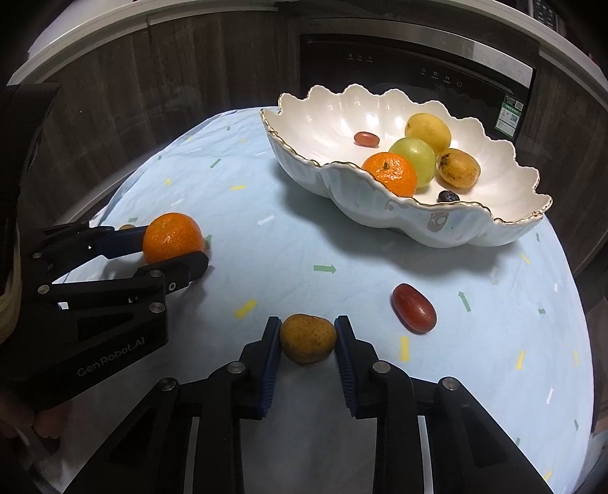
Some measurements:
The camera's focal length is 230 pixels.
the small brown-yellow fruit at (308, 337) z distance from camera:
0.102 m.
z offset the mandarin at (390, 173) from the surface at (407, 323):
0.028 m.
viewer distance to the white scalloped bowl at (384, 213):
0.121 m.
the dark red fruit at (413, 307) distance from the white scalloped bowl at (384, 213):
0.055 m.
